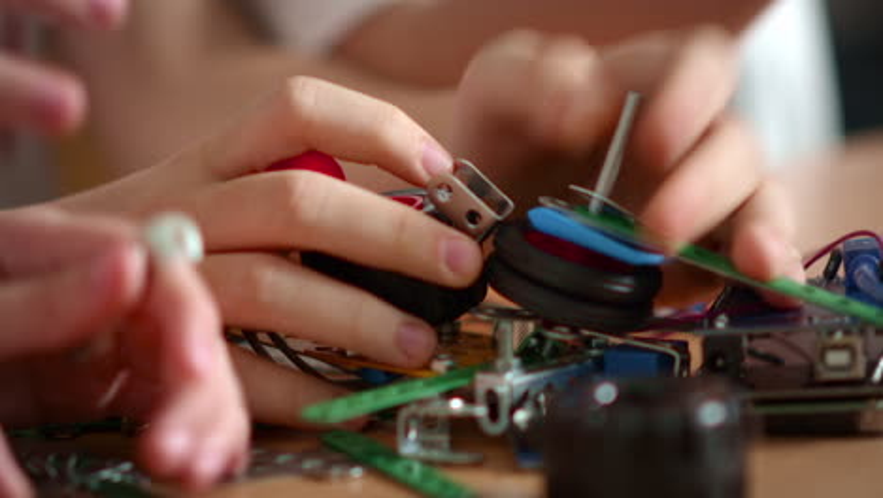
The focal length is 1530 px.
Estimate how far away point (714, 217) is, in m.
0.358
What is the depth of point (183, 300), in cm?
28.9
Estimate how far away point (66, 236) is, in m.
0.288
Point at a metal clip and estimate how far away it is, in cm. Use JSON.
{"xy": [468, 200], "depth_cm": 35.6}
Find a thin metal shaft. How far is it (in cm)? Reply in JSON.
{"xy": [616, 151], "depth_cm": 36.0}
